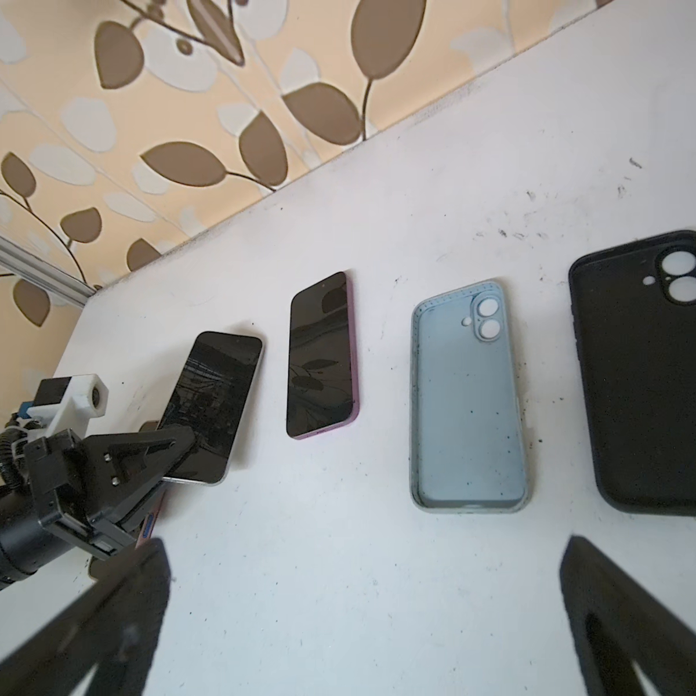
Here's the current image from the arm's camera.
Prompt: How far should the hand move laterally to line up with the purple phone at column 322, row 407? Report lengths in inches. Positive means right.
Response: -1.3

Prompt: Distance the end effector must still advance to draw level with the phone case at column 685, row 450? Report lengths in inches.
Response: 3.4

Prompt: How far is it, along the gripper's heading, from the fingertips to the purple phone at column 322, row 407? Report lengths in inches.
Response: 8.1

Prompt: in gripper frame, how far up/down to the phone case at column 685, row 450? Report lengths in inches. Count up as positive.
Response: -1.8

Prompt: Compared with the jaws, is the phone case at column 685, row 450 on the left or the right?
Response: right

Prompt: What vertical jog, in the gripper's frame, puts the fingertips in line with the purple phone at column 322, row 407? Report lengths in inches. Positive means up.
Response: -4.2

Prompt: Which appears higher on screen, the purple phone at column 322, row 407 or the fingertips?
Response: the purple phone at column 322, row 407

